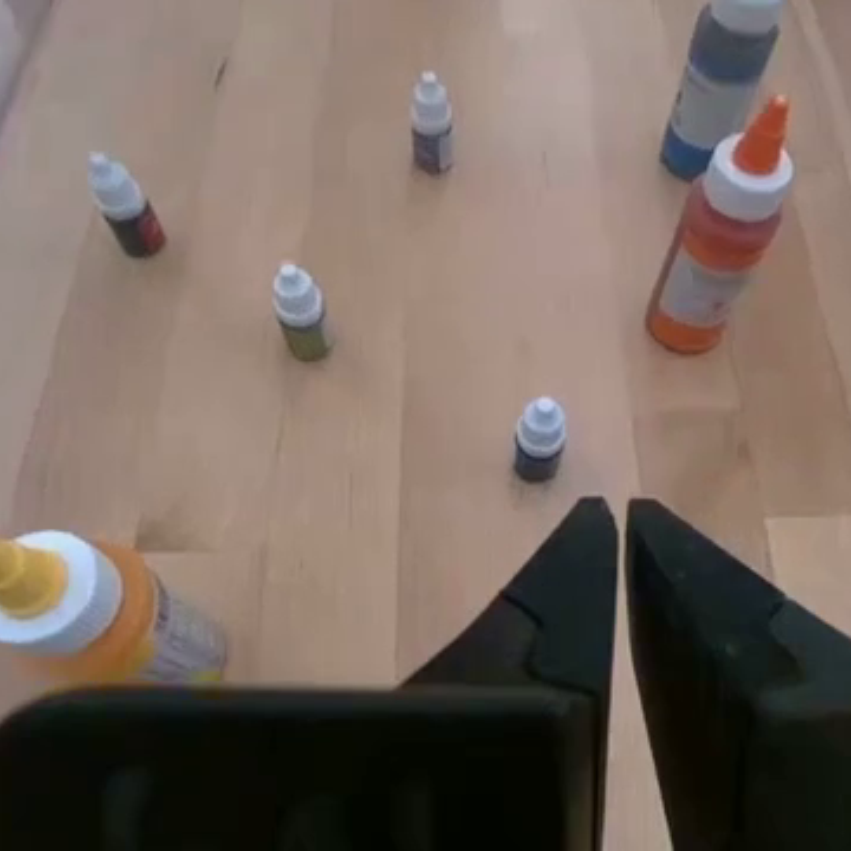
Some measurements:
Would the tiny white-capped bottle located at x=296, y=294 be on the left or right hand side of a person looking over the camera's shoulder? Left
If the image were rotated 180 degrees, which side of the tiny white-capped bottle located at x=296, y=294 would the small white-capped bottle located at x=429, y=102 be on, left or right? Left
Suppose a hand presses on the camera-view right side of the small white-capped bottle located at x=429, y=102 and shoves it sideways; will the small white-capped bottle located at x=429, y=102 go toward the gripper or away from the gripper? Away from the gripper
